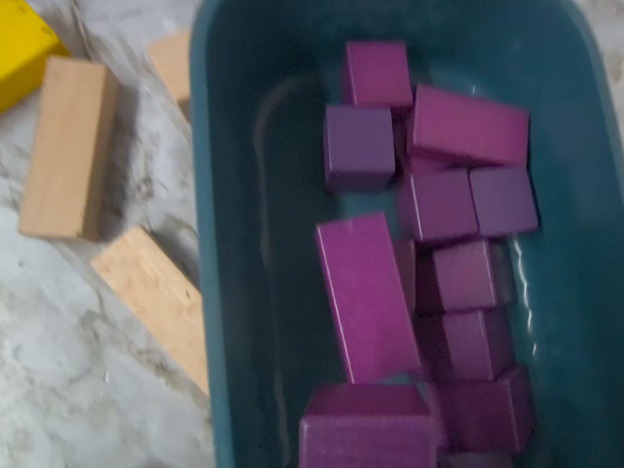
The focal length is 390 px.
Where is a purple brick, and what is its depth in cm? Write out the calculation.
Pixel: (378, 343)
Opposite edges: (331, 308), (402, 292)
Span in pixels = √((402 - 331)² + (308 - 292)²) = 73 px
Actual span ≈ 2.9 cm
Distance from the camera = focal length × actual span / span in pixels = 390 × 2.9 / 73 = 15.5 cm
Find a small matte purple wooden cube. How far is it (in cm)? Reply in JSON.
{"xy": [366, 427], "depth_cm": 8.4}
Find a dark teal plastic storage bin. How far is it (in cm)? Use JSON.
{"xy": [497, 35], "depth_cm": 18.9}
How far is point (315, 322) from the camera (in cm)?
19.0
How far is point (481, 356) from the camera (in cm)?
17.8
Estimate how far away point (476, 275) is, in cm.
18.2
